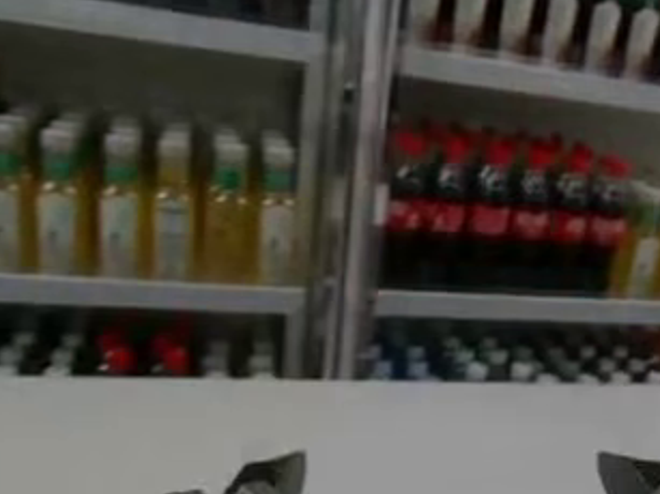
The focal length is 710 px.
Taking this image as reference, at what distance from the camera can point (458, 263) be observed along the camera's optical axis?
1135 mm

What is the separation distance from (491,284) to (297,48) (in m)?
0.477

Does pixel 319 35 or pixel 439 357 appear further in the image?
pixel 439 357

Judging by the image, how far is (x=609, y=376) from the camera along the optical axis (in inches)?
48.78

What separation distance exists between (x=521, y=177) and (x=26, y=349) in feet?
2.685

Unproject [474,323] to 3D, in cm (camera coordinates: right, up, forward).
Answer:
(28.4, -15.0, 135.7)

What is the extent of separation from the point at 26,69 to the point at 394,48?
677mm

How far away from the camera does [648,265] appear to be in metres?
1.174

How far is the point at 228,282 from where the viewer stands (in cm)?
107.5

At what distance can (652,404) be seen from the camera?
618 mm

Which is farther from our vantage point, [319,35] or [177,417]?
[319,35]

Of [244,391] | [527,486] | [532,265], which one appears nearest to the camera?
[527,486]

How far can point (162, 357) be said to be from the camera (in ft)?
3.584

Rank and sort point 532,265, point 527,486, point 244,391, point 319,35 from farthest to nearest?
point 532,265 > point 319,35 > point 244,391 > point 527,486

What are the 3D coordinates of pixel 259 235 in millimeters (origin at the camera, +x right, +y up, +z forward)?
(-101, 16, 1069)

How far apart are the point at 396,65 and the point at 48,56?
2.100 feet

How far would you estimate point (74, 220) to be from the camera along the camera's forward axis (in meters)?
1.013

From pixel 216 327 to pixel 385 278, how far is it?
0.342 metres

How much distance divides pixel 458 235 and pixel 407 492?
2.336 ft

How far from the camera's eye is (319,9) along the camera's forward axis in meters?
1.027

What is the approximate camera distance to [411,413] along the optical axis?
0.557 meters

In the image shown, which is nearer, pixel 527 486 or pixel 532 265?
pixel 527 486

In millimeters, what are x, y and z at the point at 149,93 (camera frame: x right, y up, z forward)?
(-310, 267, 1303)
